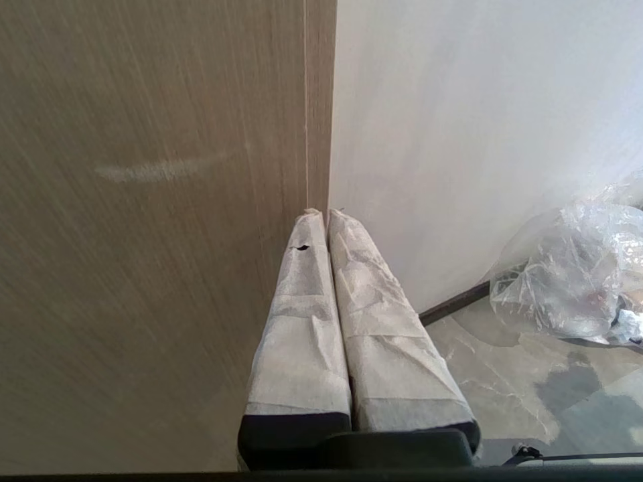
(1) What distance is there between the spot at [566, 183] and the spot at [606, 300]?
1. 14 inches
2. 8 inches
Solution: 2
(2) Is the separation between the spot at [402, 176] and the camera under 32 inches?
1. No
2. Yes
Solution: 2
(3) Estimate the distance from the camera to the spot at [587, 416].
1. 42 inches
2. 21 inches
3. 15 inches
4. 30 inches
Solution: 4
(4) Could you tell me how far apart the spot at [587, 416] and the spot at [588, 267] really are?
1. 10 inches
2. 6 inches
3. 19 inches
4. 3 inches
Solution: 1
